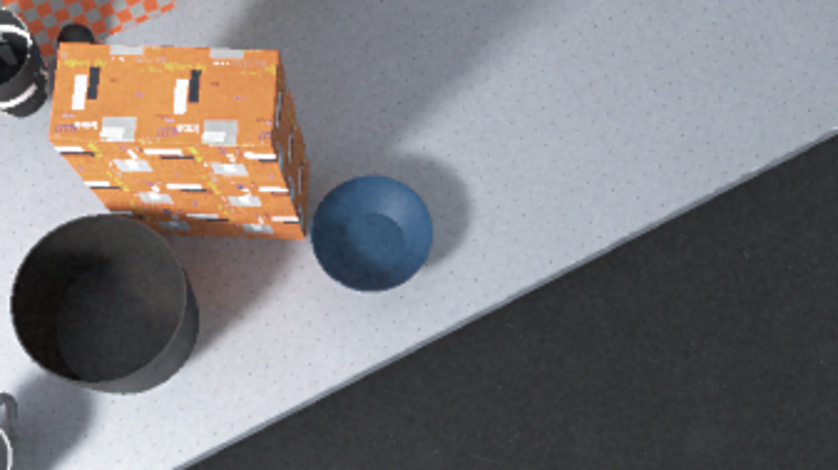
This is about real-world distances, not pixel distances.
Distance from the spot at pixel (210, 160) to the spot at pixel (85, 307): 253 mm
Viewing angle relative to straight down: 17°
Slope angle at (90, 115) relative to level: 0°
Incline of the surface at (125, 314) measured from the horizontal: 0°
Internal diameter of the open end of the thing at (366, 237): 108 mm
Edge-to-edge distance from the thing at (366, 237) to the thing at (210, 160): 9 mm
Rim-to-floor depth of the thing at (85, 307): 91 mm
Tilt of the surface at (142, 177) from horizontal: 90°
